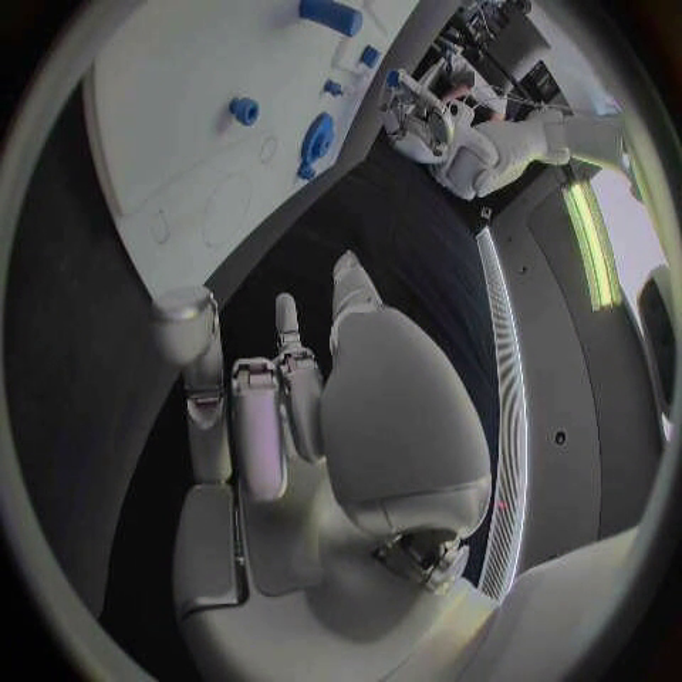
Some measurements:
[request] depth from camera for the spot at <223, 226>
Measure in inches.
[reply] approximately 6.1 in
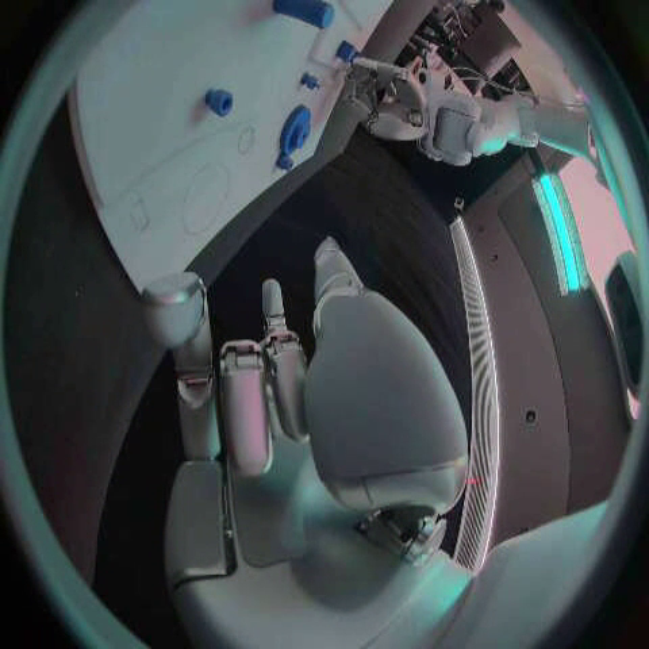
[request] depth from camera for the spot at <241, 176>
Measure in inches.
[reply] approximately 6.7 in
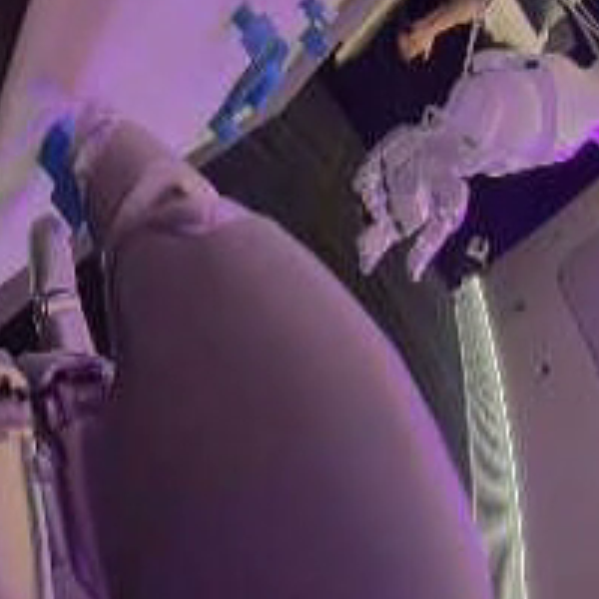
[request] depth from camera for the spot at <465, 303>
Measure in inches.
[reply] approximately 109.7 in
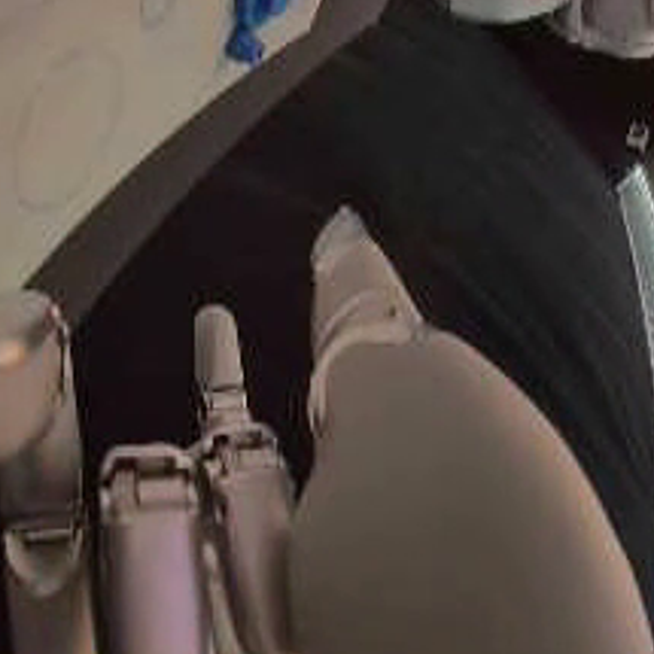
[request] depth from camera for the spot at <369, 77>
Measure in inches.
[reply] approximately 51.2 in
